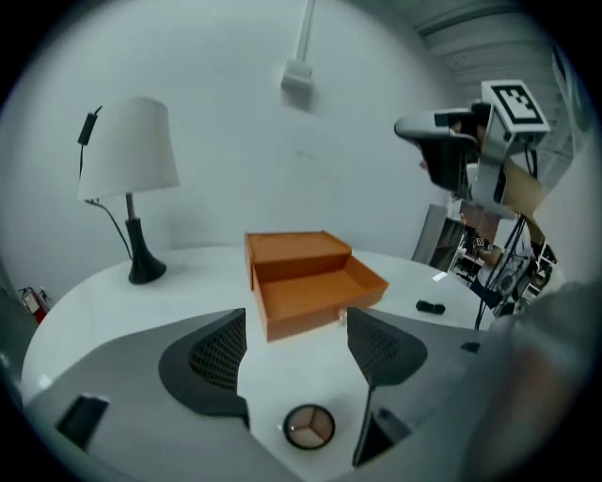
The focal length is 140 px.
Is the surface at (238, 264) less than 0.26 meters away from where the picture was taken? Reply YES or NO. NO
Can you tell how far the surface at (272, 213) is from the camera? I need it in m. about 0.44 meters
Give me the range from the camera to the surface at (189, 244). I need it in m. about 0.38 meters
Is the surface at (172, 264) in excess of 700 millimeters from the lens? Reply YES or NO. NO
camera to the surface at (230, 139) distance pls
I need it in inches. about 13 inches
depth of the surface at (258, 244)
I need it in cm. about 31 centimeters
